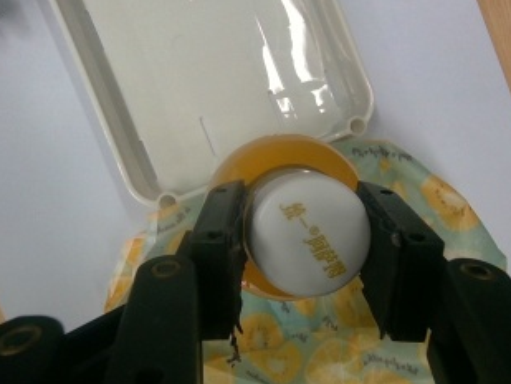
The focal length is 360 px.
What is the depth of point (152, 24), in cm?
29.9
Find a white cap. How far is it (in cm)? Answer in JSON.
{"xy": [306, 235], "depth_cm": 9.0}
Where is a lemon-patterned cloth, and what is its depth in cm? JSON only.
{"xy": [315, 350], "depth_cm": 26.5}
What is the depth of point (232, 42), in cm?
30.7
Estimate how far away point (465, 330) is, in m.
0.06
